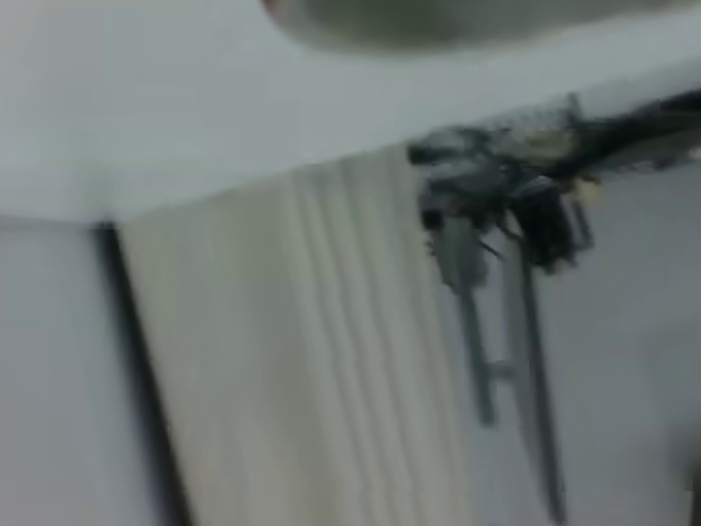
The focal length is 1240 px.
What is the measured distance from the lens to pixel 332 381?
0.78 metres

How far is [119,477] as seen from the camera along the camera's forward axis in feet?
2.35

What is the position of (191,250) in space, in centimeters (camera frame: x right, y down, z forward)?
(-9.9, -0.8, 76.8)

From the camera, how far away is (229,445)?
0.77 m

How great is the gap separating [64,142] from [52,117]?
4.5 cm

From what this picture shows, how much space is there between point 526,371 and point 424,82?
4.018 ft

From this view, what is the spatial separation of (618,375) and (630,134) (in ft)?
2.67

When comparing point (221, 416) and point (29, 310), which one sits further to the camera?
point (221, 416)

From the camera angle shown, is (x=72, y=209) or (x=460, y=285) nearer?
(x=72, y=209)

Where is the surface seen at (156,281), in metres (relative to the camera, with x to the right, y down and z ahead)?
(-0.120, 0.011, 0.769)

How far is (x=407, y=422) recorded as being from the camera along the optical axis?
804 millimetres

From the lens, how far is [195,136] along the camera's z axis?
57.6 centimetres

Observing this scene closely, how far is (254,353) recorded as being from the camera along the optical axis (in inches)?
30.24

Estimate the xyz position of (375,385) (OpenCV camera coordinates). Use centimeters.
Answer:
(1.6, 7.8, 79.2)

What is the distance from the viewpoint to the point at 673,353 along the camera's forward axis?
226.3 cm

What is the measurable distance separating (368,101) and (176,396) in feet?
0.88

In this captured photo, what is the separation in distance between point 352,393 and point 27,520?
24.0 cm

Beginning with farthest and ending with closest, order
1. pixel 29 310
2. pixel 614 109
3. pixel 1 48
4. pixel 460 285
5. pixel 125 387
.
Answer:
1. pixel 460 285
2. pixel 614 109
3. pixel 125 387
4. pixel 29 310
5. pixel 1 48

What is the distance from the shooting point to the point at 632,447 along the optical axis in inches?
88.92

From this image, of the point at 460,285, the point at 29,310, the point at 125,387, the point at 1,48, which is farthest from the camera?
the point at 460,285

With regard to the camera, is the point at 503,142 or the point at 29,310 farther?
the point at 503,142

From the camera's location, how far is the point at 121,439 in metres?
0.73

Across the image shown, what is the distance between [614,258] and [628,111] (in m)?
0.83
